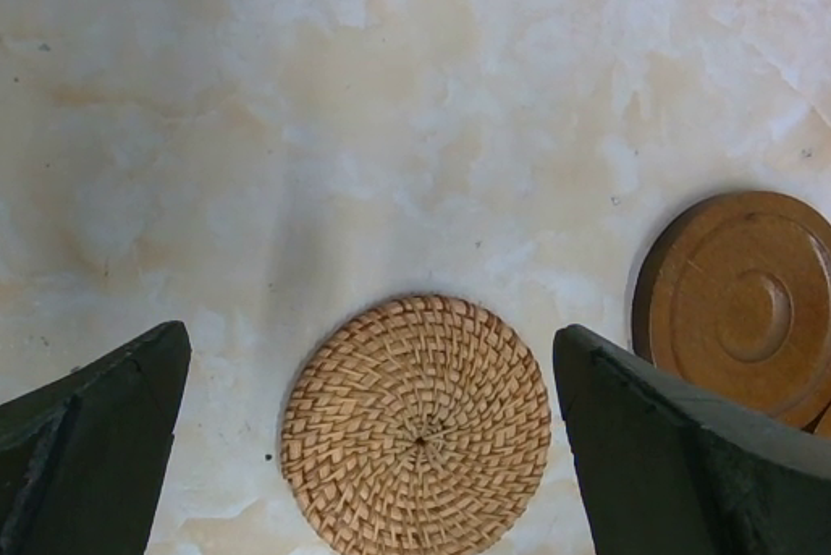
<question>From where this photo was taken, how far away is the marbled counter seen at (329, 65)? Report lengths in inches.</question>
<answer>9.1 inches</answer>
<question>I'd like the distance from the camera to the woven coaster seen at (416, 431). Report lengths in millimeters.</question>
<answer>239 millimeters</answer>
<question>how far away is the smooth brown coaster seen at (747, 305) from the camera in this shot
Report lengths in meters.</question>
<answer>0.269 meters</answer>
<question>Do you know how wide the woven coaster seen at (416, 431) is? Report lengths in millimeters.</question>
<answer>106 millimeters</answer>
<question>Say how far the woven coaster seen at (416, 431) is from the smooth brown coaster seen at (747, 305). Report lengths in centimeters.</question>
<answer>15.5 centimeters</answer>
